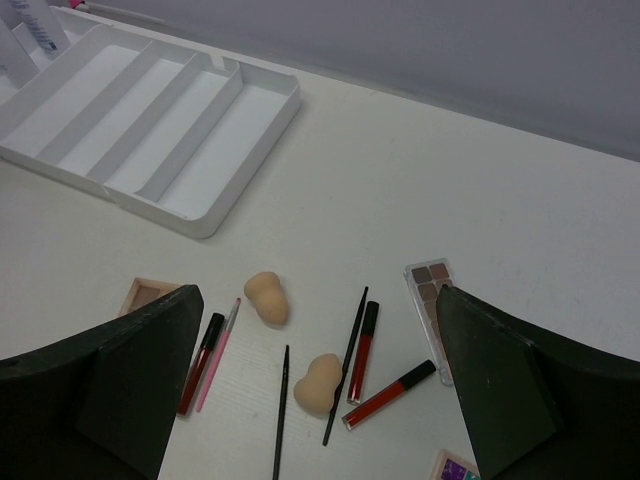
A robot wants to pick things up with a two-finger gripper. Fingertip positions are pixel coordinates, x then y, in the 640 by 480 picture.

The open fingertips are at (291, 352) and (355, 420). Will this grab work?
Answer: Yes

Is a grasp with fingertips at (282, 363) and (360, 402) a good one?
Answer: Yes

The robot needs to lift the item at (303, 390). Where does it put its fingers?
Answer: [[290, 371], [349, 394]]

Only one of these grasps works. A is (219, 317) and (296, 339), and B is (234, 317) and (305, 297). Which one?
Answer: B

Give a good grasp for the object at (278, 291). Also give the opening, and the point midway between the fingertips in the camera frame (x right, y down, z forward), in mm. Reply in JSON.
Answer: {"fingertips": [[242, 312], [294, 294]], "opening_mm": 58, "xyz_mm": [-50, 68, 414]}

